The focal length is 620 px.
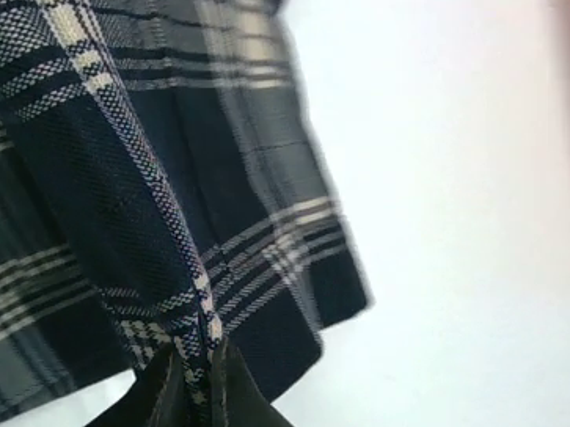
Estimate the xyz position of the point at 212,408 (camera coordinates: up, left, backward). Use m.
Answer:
(-0.032, 0.011, -0.097)

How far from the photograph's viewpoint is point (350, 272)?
0.991 ft

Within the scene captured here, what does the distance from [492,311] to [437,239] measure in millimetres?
58

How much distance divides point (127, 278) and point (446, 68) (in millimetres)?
269

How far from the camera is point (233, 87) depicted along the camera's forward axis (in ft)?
0.857

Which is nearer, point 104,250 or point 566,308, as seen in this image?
point 104,250

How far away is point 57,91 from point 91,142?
0.014 metres

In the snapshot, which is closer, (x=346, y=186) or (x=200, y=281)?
(x=200, y=281)

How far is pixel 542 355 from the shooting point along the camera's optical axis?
38.2 cm

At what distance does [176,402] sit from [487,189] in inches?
11.82

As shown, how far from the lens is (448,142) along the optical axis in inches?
14.07

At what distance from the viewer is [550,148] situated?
0.393 metres

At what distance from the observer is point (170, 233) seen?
0.468 feet

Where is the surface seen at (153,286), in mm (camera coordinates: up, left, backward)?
(-17, 30, -140)

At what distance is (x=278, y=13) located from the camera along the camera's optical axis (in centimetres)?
28.8

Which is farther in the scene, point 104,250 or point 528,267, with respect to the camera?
point 528,267

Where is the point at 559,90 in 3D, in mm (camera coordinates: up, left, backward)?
(73, -167, -399)

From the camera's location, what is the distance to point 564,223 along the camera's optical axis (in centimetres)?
39.5

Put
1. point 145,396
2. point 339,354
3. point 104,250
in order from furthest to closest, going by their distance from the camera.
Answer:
point 339,354, point 104,250, point 145,396

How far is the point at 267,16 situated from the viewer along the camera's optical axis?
280mm

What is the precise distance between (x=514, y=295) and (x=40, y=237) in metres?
0.274

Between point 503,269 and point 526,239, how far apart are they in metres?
0.026

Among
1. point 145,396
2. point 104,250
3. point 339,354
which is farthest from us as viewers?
point 339,354
